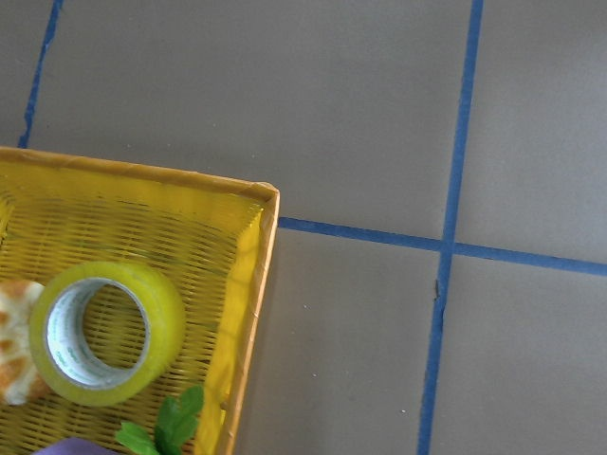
Does the camera see pixel (x=7, y=99) from a shorter distance than pixel (x=527, y=409)?
(A) Yes (B) No
-> (B) No
Check which of pixel (x=232, y=25) and pixel (x=582, y=379) is farther from the camera.
(A) pixel (x=232, y=25) (B) pixel (x=582, y=379)
-> (A) pixel (x=232, y=25)
For this image, determine the depth of pixel (x=112, y=294).
(A) 9.5 cm (B) 4.7 cm (C) 19.1 cm (D) 38.6 cm
-> (D) 38.6 cm
